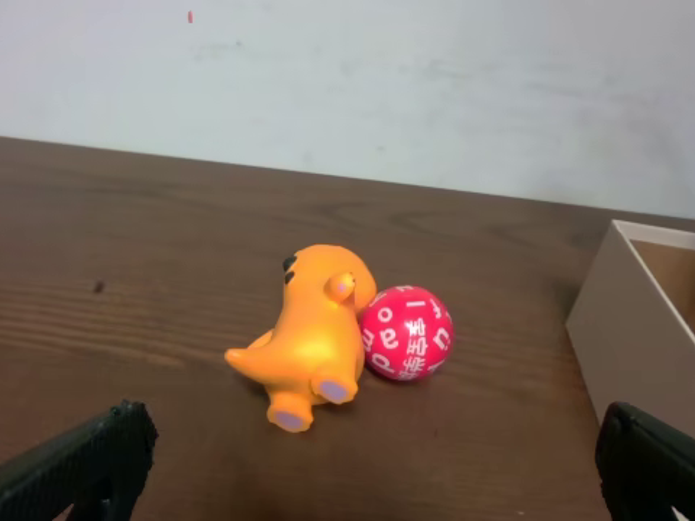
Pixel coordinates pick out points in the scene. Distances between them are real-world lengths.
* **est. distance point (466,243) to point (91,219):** 38 cm
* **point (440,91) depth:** 55 cm
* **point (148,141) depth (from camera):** 61 cm
